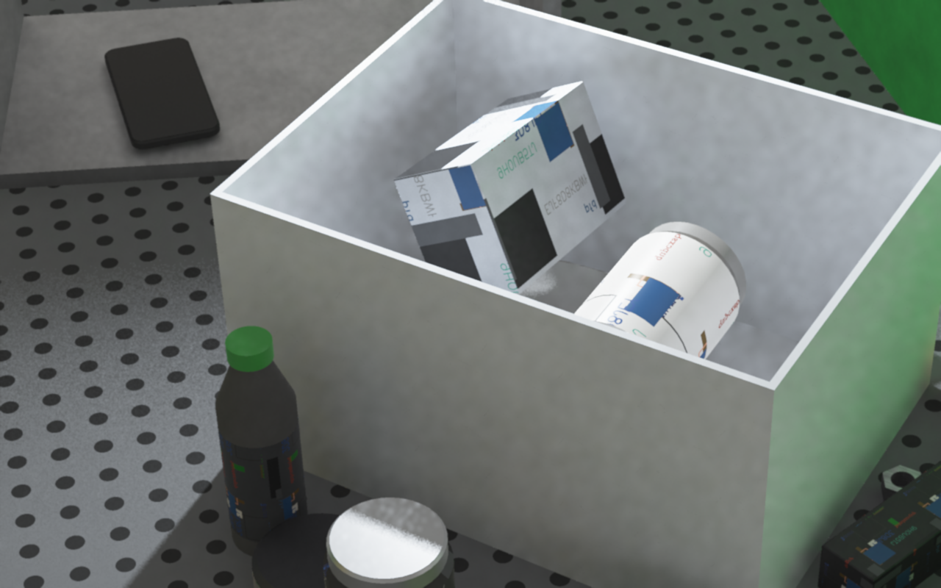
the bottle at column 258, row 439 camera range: 4.6ft.
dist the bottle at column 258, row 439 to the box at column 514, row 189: 0.8ft.
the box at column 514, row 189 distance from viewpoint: 4.8ft.
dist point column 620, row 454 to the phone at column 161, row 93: 2.3ft.
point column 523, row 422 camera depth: 4.5ft.
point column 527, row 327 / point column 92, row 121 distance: 2.2ft.
